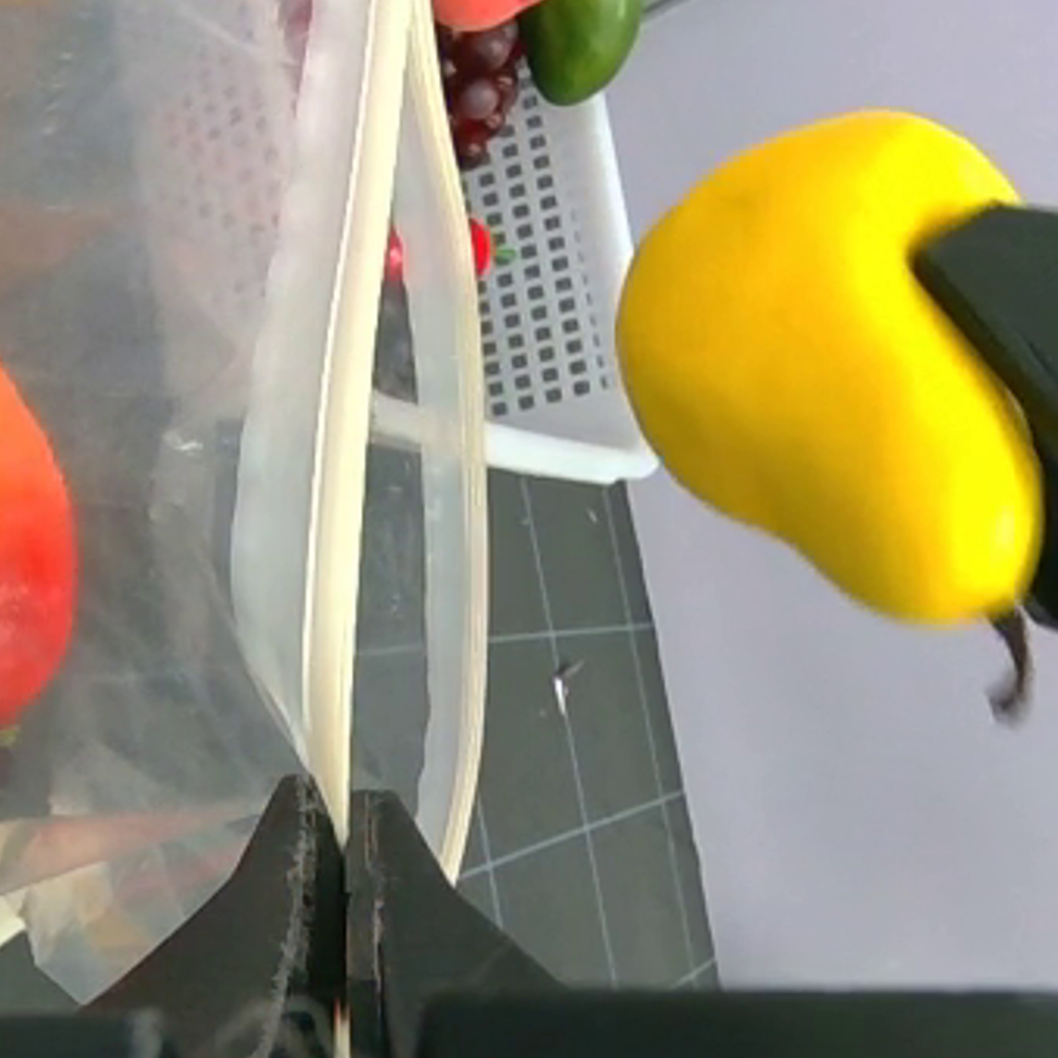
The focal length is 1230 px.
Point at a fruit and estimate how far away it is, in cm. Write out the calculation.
Location: (806, 388)
Opposite edges: (802, 128), (845, 591)
Apparent span = sqrt((845 - 802)**2 + (591 - 128)**2) = 465 px
Actual span ~ 7.0 cm
Distance = focal length * actual span / apparent span = 1230 * 7.0 / 465 = 18.5 cm
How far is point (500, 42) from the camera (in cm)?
53.9
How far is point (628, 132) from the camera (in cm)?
83.2
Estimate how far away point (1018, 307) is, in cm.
16.8
